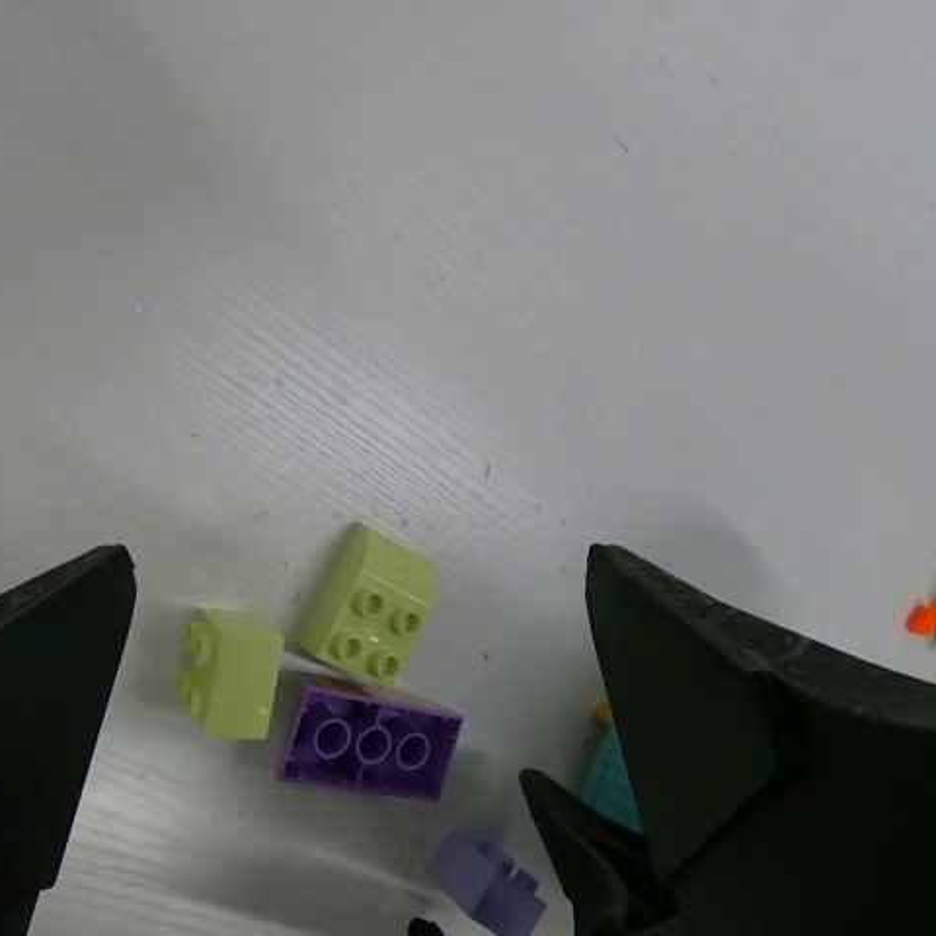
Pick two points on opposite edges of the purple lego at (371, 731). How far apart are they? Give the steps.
Actual span ≈ 3.5 cm
Opposite edges: (362, 790), (379, 690)
Span in pixels = √((379 − 362)² + (790 − 690)²) = 101 px
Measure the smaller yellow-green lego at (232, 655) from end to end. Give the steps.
Actual span ≈ 3.8 cm
Opposite edges: (219, 735), (240, 612)
Span in pixels = √((240 − 219)² + (735 − 612)²) = 125 px
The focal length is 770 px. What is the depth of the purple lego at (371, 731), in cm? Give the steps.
Depth = focal length × actual span ÷ span in pixels = 770 × 3.5 ÷ 101 = 26.7 cm
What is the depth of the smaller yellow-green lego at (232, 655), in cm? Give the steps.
Depth = focal length × actual span ÷ span in pixels = 770 × 3.8 ÷ 125 = 23.4 cm
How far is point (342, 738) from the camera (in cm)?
25.2
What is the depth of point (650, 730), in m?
0.116
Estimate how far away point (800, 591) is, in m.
0.385
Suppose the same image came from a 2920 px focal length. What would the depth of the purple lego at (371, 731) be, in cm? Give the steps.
Depth = focal length × actual span ÷ span in pixels = 2920 × 3.5 ÷ 101 = 101.2 cm
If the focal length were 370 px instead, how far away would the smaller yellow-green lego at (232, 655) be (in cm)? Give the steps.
Depth = focal length × actual span ÷ span in pixels = 370 × 3.8 ÷ 125 = 11.2 cm
